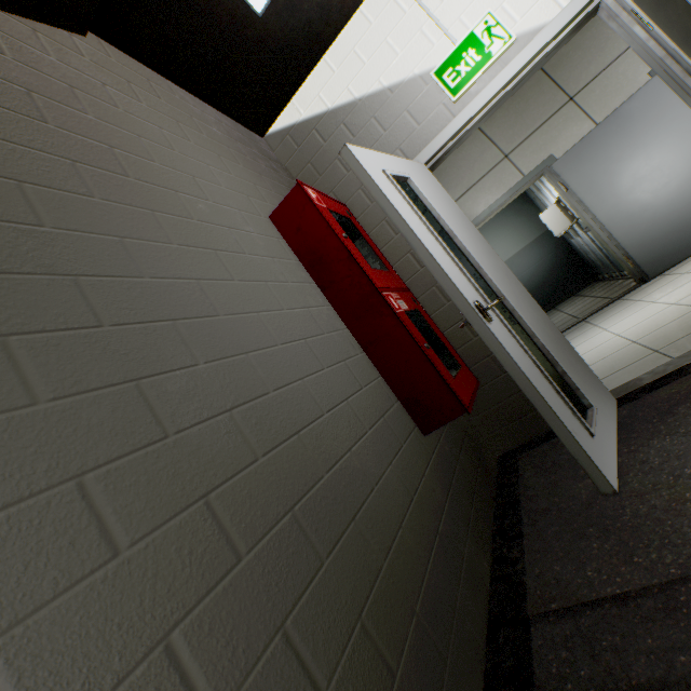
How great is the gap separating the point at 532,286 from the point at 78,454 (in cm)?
949

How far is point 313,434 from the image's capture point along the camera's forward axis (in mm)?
1235

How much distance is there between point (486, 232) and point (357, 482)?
29.3 feet

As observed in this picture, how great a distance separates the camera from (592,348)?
3.59 m

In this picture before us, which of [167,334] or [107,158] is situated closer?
[167,334]

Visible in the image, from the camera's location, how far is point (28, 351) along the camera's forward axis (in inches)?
28.6

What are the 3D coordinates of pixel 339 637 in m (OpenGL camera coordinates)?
(-0.01, -0.72, -0.86)

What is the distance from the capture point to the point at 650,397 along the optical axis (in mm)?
2027

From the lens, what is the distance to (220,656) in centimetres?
66

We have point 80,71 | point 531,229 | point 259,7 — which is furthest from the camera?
point 531,229

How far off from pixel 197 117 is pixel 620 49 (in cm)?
552

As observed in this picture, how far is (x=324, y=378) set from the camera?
151 cm

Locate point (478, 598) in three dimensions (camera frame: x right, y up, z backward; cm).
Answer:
(53, -101, -138)

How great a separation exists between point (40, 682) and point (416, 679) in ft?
2.92

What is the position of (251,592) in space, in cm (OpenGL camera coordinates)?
(-21, -55, -77)

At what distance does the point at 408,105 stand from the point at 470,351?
189cm

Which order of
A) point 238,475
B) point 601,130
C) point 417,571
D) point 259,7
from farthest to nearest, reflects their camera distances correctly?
1. point 601,130
2. point 259,7
3. point 417,571
4. point 238,475

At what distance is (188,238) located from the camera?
1.38 meters

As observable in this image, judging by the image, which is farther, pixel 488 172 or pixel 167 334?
pixel 488 172

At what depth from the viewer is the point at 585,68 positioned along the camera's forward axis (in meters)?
4.61

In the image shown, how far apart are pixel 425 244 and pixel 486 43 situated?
168 cm

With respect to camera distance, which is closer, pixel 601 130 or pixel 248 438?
pixel 248 438

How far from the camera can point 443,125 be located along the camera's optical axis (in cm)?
248
